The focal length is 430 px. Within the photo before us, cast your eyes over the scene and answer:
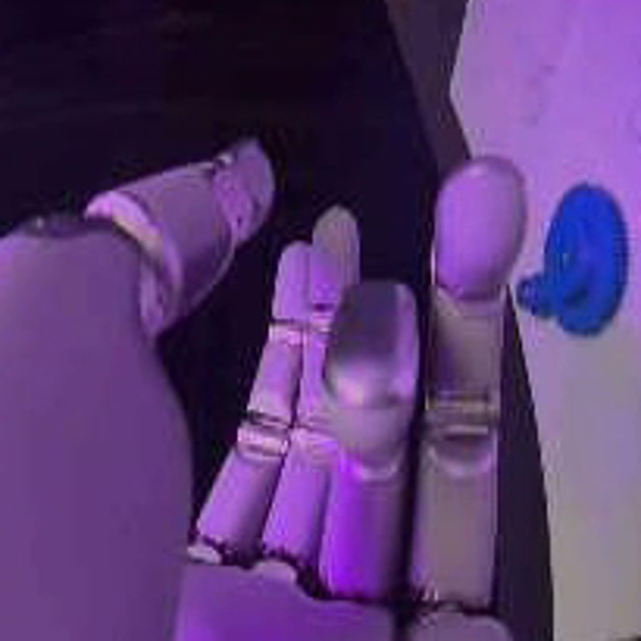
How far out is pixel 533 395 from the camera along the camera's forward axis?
0.897ft

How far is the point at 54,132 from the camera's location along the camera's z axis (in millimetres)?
847

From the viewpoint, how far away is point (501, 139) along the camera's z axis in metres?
0.32

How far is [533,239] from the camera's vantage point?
27.8 cm

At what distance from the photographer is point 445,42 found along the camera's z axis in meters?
0.44

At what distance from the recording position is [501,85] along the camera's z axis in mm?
309

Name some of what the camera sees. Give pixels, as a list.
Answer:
- gear (589, 254)
